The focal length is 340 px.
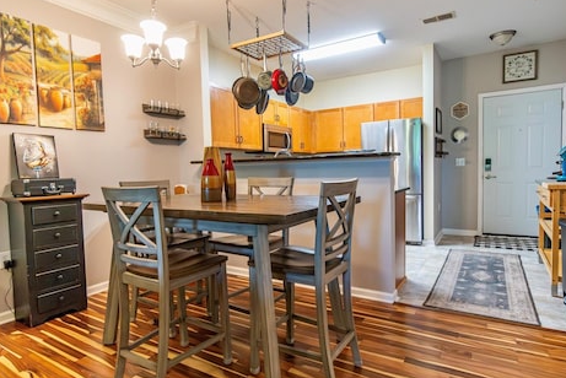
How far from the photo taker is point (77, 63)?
2.99 metres

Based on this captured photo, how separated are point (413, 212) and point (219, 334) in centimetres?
348

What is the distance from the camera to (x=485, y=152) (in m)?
4.93

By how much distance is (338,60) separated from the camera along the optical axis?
4.87 metres

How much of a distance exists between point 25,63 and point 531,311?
13.7 feet

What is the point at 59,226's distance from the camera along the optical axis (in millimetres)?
2565

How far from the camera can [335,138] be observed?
5.66m

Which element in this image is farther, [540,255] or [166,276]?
[540,255]

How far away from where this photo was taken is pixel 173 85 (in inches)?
149

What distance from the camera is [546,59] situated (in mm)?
4469

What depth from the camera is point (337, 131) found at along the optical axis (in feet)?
18.5

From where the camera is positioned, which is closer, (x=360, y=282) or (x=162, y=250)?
(x=162, y=250)

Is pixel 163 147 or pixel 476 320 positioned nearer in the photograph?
pixel 476 320

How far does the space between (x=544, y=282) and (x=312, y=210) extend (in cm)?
266

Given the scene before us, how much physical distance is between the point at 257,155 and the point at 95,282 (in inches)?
101

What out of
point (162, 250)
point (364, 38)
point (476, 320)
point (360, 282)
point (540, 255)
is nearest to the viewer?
point (162, 250)

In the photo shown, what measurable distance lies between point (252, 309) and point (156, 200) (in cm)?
68

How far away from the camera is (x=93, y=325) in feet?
8.02

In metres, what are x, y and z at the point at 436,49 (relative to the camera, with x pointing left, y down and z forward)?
(-2.05, -1.86, 4.55)

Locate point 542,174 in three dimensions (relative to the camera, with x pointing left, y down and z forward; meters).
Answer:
(-3.54, -0.19, 4.63)

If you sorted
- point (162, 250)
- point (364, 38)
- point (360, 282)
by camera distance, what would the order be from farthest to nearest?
point (364, 38) > point (360, 282) > point (162, 250)

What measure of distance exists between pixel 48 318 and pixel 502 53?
5.96 meters

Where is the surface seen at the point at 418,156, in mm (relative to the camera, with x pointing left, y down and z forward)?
(-1800, -431, 4531)
